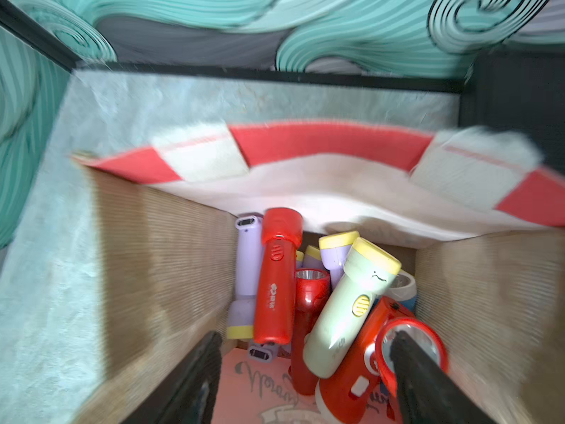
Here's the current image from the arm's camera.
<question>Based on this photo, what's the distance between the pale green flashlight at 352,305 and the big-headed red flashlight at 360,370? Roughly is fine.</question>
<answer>53 mm</answer>
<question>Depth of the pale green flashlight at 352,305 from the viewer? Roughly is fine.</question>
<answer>208 mm</answer>
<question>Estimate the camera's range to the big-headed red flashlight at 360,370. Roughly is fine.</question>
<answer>205 mm</answer>
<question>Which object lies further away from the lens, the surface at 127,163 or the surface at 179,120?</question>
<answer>the surface at 179,120</answer>
